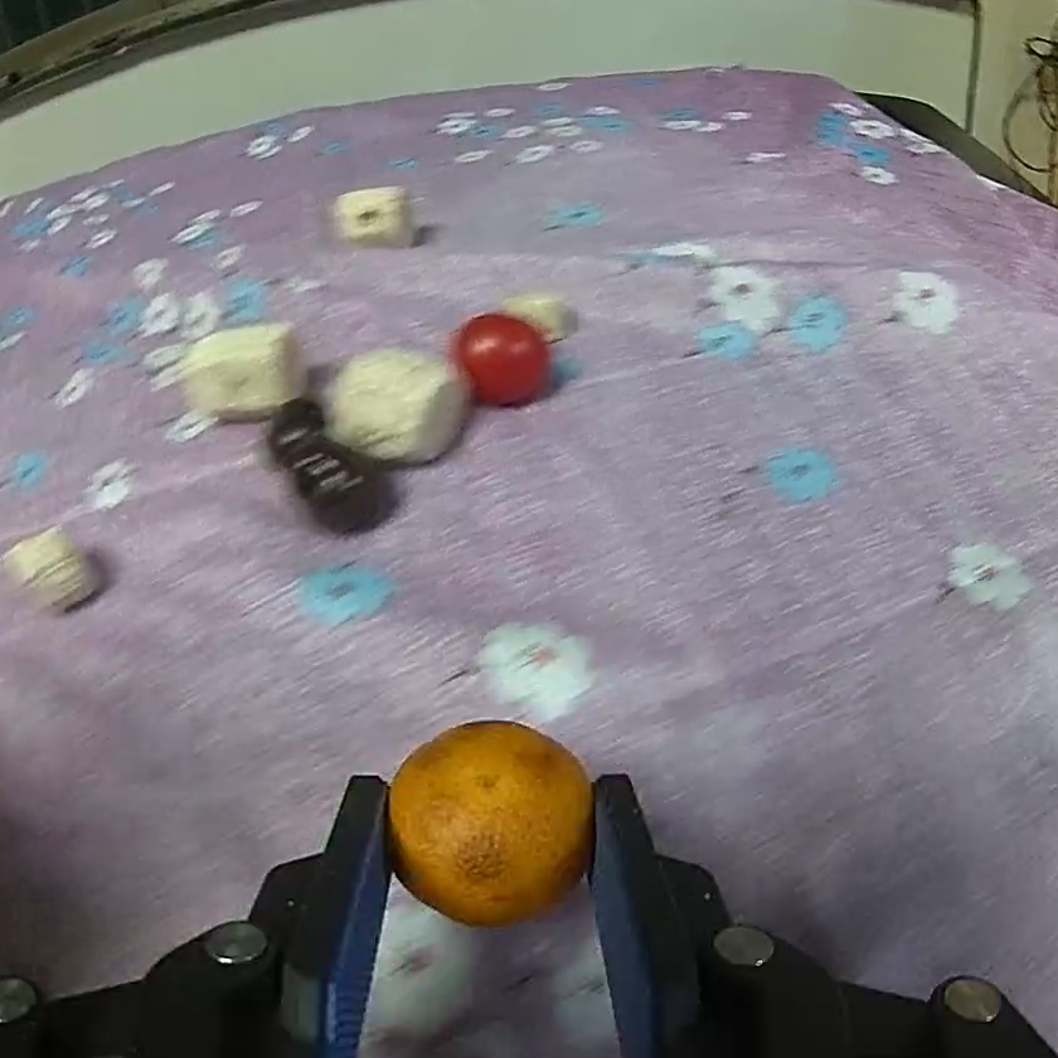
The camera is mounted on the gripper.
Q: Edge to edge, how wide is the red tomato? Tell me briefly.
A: About 1.1 in across.
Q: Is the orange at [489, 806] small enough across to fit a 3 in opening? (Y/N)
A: Y
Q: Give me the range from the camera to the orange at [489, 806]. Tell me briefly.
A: About 4.1 in from the camera.
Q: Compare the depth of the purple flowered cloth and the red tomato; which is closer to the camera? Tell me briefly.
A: Should be the purple flowered cloth.
